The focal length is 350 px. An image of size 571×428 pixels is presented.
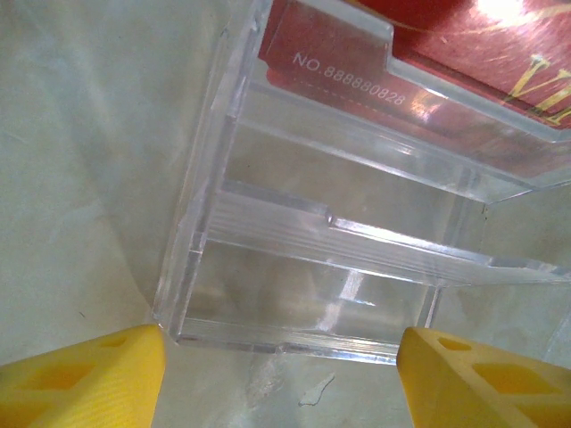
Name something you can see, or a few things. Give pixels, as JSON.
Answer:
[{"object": "clear tiered stand", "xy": [312, 267]}]

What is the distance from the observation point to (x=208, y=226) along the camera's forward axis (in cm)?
6.5

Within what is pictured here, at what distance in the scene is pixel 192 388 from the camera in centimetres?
12.0

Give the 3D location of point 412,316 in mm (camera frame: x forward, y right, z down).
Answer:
(141, 54, 40)

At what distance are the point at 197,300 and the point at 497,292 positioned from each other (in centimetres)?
12.8

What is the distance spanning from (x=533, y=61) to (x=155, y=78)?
0.307 feet

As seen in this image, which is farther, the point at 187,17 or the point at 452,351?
the point at 187,17

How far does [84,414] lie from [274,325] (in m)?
0.07

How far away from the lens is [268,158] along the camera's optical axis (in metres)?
0.12

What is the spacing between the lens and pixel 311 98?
88mm

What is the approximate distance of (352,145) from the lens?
11.8cm

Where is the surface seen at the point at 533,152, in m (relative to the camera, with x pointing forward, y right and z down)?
(0.091, 0.067, -0.017)

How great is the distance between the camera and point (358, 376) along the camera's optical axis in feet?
0.45

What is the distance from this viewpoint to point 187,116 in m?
0.11

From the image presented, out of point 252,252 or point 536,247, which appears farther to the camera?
point 536,247

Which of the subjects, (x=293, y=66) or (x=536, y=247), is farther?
(x=536, y=247)

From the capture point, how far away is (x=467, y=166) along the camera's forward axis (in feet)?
0.35

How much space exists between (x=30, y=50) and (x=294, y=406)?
0.14 metres
